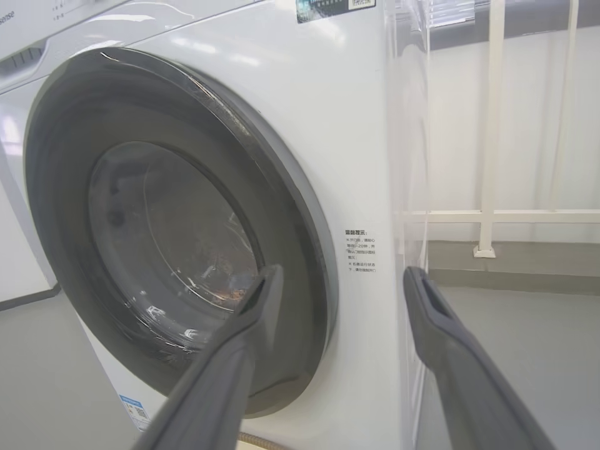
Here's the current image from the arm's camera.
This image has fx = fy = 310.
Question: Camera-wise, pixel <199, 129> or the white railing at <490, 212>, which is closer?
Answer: pixel <199, 129>

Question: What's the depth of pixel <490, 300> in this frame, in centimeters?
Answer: ~88.5 cm

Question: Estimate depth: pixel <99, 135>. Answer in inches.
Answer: ~14.7 in

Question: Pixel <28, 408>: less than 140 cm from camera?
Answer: yep

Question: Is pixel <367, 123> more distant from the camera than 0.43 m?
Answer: nope

